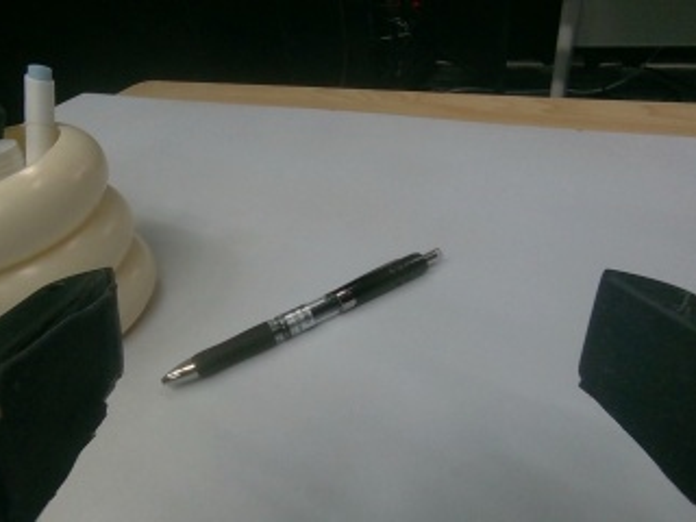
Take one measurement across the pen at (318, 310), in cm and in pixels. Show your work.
True span ≈ 14.9 cm
Endpoints: (165, 383), (440, 252)
Span in pixels = √((440 − 165)² + (383 − 252)²) = 305 px
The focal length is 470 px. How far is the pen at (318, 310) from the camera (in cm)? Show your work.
Depth = focal length × true span / span in pixels = 470 × 14.9 / 305 = 23.0 cm
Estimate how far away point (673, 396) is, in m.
0.071
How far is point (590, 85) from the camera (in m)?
1.577
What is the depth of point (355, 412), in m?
0.191
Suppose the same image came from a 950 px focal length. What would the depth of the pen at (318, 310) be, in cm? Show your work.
Depth = focal length × true span / span in pixels = 950 × 14.9 / 305 = 46.4 cm
